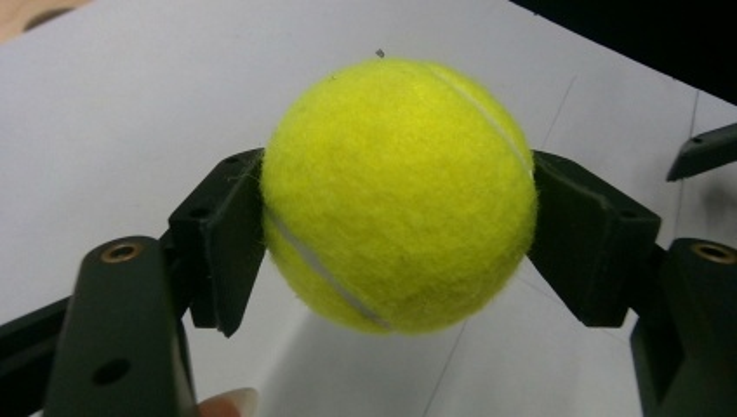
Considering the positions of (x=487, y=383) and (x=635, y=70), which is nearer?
(x=487, y=383)

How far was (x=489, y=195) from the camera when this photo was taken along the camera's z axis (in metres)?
0.081

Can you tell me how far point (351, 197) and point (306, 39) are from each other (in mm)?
223

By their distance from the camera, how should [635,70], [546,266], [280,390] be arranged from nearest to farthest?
[546,266] < [280,390] < [635,70]

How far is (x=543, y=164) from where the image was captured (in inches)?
3.92

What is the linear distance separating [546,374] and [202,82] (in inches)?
9.66

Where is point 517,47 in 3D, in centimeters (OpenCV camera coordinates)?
(12.0, -12.8, 29.9)

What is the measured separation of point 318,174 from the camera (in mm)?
81

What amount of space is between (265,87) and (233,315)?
0.602 feet

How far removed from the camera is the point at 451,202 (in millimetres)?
78

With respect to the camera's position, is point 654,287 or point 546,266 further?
point 546,266

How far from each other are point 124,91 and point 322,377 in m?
0.193

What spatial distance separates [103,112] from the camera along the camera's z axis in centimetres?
20.5

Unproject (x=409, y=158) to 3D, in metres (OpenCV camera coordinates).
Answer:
(0.009, -0.010, 0.078)

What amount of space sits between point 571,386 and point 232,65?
10.24 inches

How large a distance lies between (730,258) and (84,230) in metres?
0.221

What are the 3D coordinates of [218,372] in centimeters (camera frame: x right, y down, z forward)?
(-6.0, 6.6, 15.0)

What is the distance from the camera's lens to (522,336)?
0.592 ft

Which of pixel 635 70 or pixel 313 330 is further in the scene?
pixel 635 70

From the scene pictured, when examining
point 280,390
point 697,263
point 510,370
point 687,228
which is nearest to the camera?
point 697,263

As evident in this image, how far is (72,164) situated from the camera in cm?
18.7

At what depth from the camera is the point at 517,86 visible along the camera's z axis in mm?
276

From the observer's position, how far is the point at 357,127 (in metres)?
0.081
